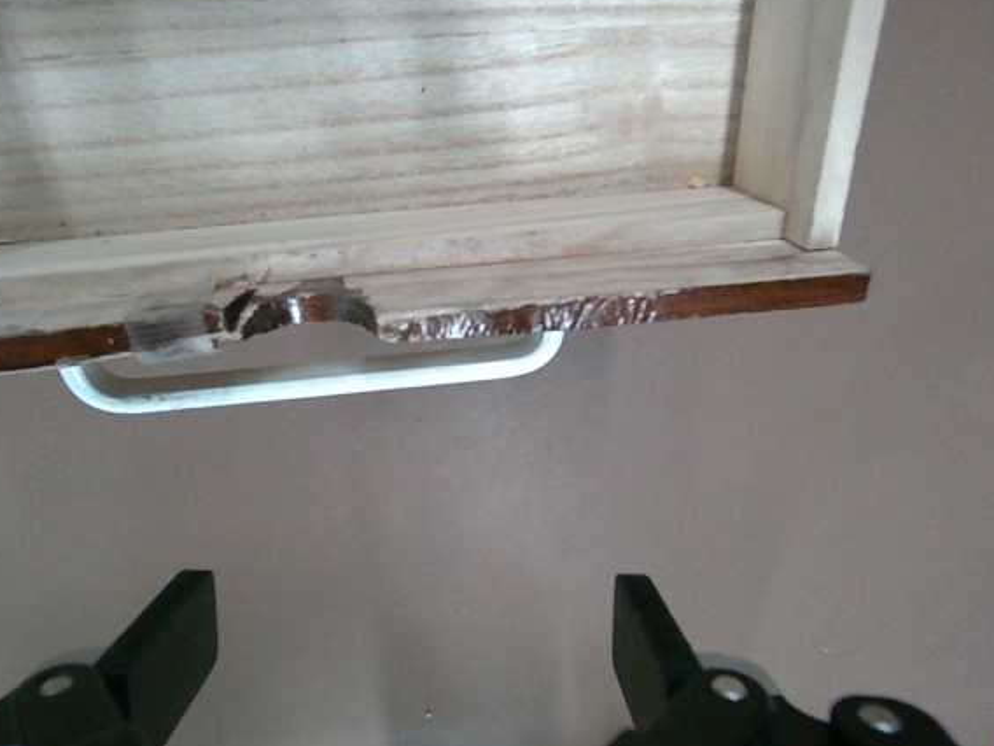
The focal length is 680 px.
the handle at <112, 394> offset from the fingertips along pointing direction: 2.2 in
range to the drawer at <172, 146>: 8.6 in
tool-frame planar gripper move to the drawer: left 3.2 in, then up 5.0 in
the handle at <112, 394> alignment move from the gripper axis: left 3.9 in, then up 1.8 in
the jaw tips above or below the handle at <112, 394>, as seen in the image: below
